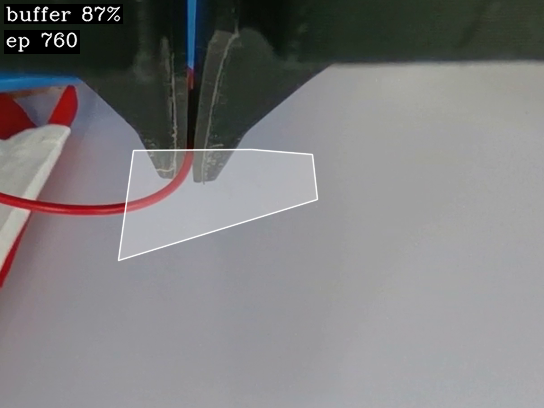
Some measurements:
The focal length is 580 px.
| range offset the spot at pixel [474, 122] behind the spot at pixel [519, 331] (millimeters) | 155 |
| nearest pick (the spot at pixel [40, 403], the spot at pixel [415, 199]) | spot at pixel [40, 403] |
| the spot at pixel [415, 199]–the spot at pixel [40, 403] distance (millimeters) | 318 |
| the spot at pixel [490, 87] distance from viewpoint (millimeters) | 584 |
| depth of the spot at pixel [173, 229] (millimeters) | 461 |
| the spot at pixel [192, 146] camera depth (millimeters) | 115 |
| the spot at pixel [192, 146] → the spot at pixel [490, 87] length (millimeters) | 526 |
